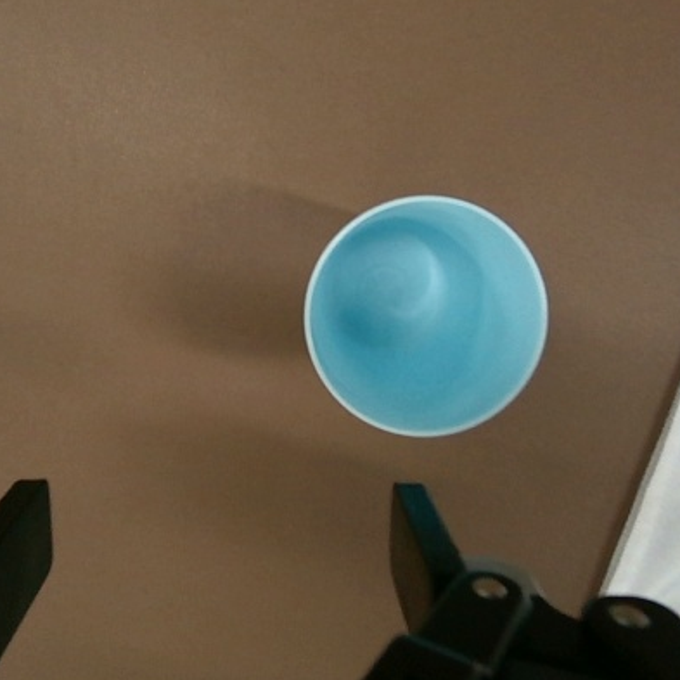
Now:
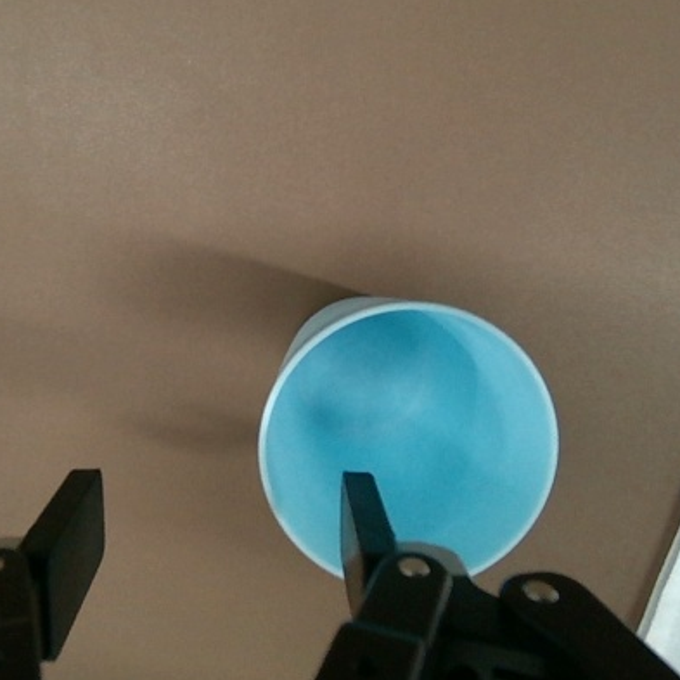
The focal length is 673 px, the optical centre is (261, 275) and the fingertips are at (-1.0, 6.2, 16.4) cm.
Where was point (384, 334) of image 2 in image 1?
[401, 242]
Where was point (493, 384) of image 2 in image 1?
[496, 284]
